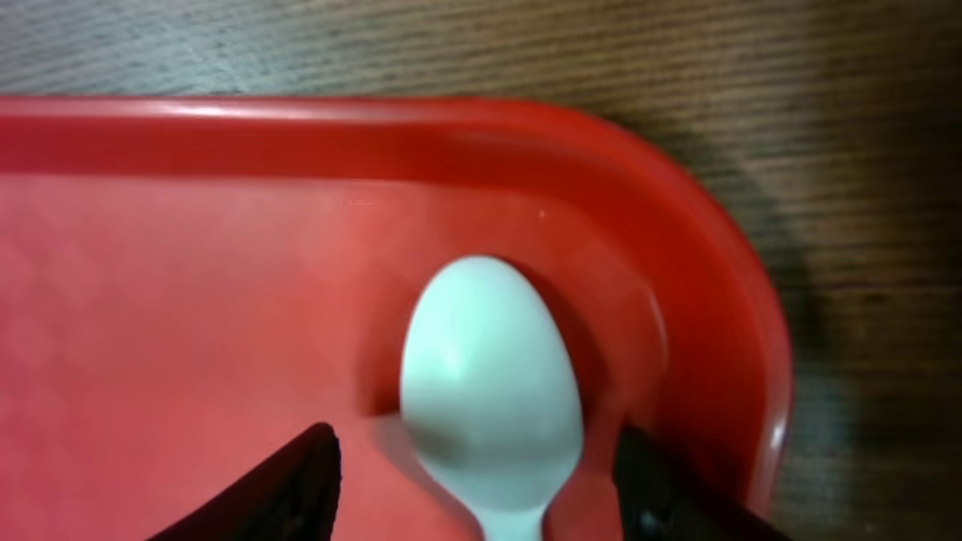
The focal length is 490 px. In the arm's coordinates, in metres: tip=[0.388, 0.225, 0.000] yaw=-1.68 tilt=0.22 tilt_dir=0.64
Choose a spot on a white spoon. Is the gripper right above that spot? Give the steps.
White spoon: pixel (489, 388)
Going straight down, the gripper lands at: (475, 448)
Error right in the image ≈ 0.002 m
Error up in the image ≈ 0.015 m
Image right, in the arm's axes = (cos(yaw), sin(yaw)) = (cos(-1.68), sin(-1.68)) = (-0.109, -0.994)
Image up, in the arm's axes = (-sin(yaw), cos(yaw)) = (0.994, -0.109)
Move = error right × image right + error up × image up = 0.002 × (-0.109, -0.994) + 0.015 × (0.994, -0.109) = (0.015, -0.004) m
Goal = tip + move = (0.388, 0.225) + (0.015, -0.004) = (0.403, 0.221) m
Length of the move = √(0.015² + (-0.004)²) = 0.016 m
Lined up (within 0.02 m)? 0.016 < 0.02, so yes
